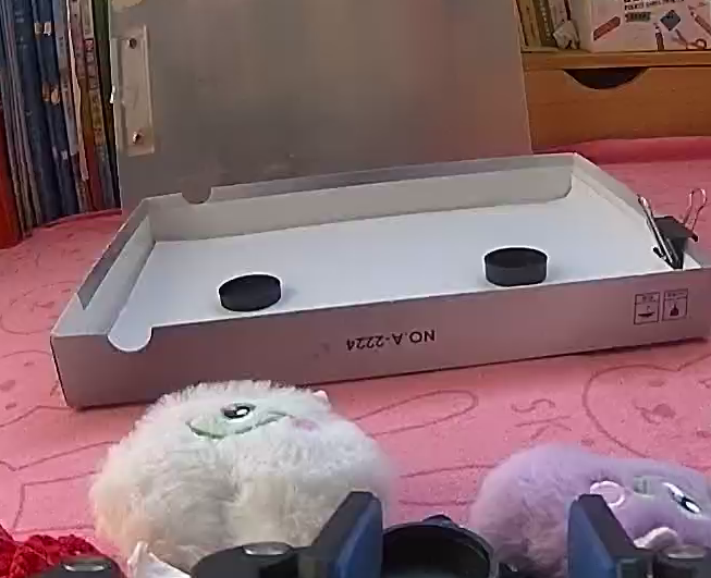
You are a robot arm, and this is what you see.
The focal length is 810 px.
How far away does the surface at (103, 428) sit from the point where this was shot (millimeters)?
Approximately 339 millimeters.
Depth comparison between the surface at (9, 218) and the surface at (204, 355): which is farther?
It would be the surface at (9, 218).
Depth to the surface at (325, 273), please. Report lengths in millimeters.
Around 475 millimeters.
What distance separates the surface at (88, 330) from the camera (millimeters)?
Roughly 389 millimeters.
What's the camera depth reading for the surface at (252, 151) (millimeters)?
I'd say 625 millimeters.
